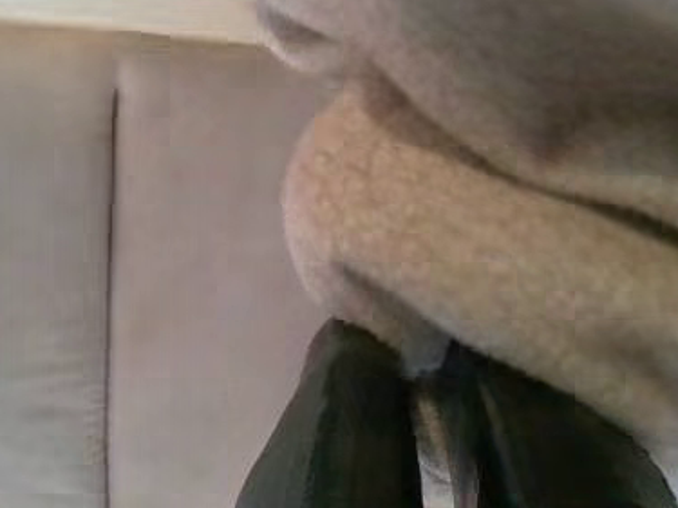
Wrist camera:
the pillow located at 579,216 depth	0.066m
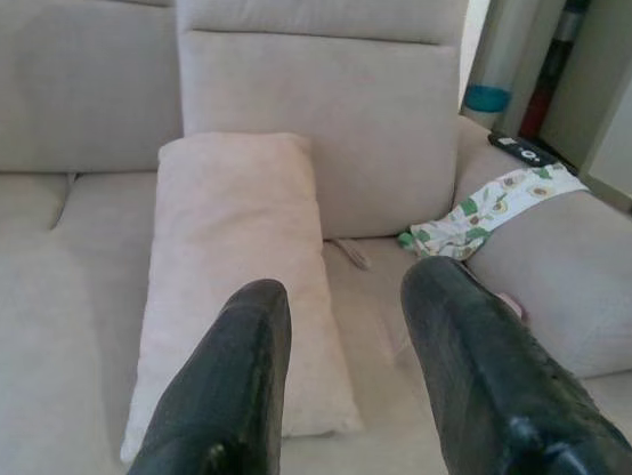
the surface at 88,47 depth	1.047m
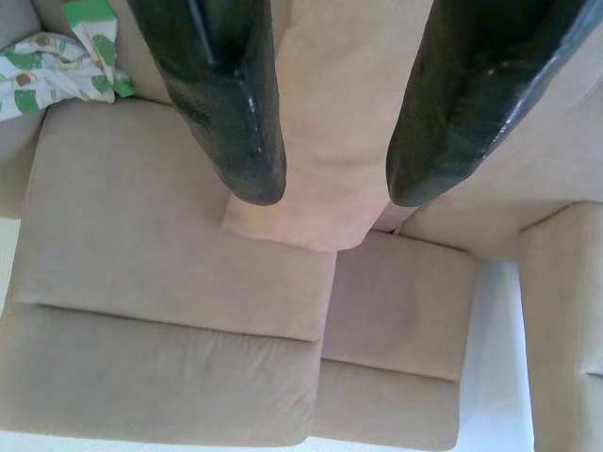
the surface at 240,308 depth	0.706m
